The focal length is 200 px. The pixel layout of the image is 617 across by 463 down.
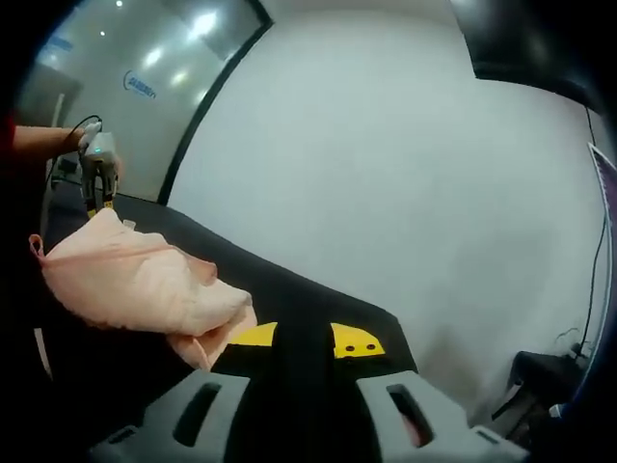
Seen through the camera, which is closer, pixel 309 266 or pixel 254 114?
pixel 309 266

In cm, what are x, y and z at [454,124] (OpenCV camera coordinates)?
(54.8, -39.6, 53.5)

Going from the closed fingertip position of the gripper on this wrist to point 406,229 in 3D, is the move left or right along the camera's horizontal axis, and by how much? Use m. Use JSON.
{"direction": "right", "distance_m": 0.296}

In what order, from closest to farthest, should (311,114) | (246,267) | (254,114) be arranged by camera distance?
(246,267) < (311,114) < (254,114)

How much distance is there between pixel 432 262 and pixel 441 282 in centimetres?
7.0

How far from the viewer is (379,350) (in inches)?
2.96

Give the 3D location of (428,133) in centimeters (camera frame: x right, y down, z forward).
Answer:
(43.2, -34.8, 57.4)

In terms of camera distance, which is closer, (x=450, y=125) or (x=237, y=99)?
(x=450, y=125)

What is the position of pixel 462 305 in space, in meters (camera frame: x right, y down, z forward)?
(0.496, 0.238, 0.482)

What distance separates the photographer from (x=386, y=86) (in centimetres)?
64.2

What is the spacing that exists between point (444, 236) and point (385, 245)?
7.93 inches

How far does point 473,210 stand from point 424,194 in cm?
18.7

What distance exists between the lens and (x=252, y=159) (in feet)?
2.66

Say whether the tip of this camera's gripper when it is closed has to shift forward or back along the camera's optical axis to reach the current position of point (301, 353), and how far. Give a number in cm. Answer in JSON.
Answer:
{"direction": "forward", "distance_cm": 9.9}

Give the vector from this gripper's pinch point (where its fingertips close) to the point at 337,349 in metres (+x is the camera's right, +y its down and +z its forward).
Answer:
(0.002, -0.002, -0.048)

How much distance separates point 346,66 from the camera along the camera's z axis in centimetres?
71.2

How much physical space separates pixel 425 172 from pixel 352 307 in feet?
1.59

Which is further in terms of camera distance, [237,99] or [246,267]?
[237,99]

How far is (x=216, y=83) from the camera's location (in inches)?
37.67

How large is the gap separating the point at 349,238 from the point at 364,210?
0.10 m

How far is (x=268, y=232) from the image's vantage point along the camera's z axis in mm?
745

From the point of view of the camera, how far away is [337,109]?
0.70 meters

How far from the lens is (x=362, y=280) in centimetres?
61.4

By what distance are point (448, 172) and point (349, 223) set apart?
1.286ft

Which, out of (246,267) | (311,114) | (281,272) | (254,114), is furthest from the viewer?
(254,114)

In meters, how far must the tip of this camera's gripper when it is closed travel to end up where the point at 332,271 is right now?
0.53

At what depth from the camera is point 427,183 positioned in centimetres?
56.7
